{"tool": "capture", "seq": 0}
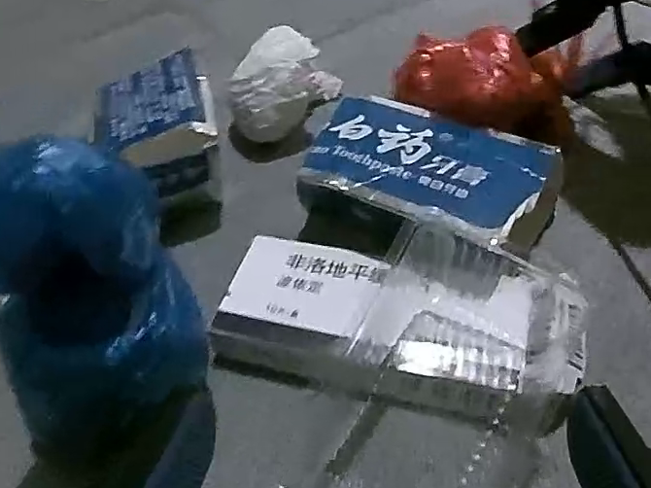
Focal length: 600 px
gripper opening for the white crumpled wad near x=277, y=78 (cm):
6
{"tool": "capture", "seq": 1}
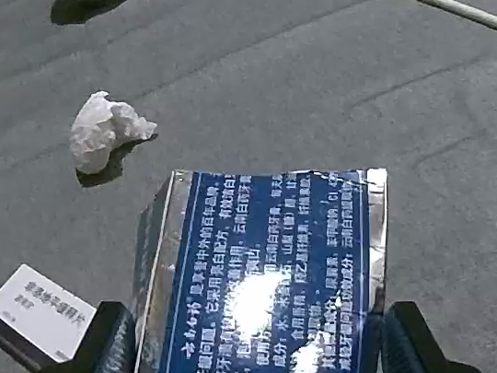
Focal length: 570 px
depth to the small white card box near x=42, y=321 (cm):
30
